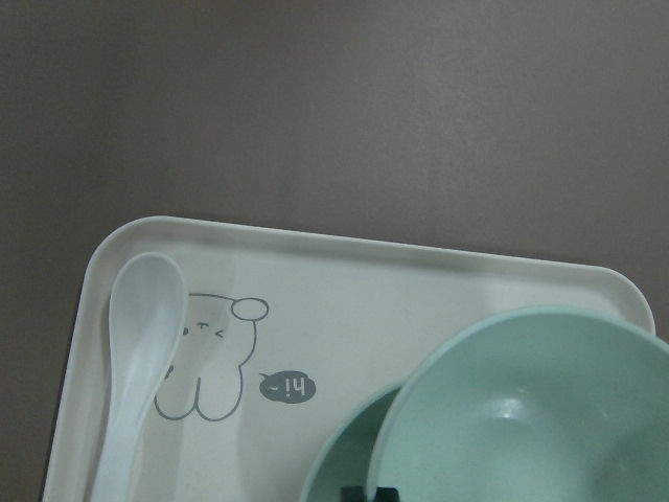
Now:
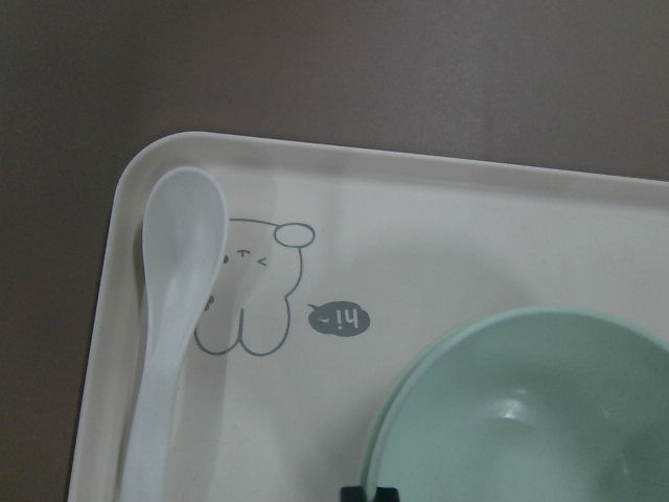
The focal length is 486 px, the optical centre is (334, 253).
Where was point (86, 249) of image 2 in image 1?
[58, 320]
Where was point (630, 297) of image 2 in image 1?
hidden
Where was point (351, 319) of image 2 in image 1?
[299, 387]
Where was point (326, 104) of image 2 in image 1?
[284, 187]
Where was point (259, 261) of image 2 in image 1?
[217, 333]
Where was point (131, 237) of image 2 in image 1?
[99, 312]
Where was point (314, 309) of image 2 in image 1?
[265, 377]
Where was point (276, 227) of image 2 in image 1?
[233, 302]
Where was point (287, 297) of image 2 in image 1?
[241, 367]
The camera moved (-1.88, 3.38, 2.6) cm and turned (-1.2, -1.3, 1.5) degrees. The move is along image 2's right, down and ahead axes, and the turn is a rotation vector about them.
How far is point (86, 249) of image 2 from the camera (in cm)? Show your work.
In image 1: (58, 320)
Lens distortion: small
Without the rotation = (58, 320) rotated by (1.2, 1.3, -1.5) degrees = (75, 316)
Parallax in y = 316 - 249 = 67 px
Pixels from centre = 316 - 253 = 63 px
Depth = (focal length · move down - pixels from centre · move ahead) / parallax = (486 · 3.38 - 63 · 2.6) / 67 = (1642.68 - 163.8) / 67 = 1478.88 / 67 = 22.1 cm
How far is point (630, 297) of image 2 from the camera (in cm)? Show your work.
In image 1: hidden, so can't triangulate
Depth ≈ 24.6 cm
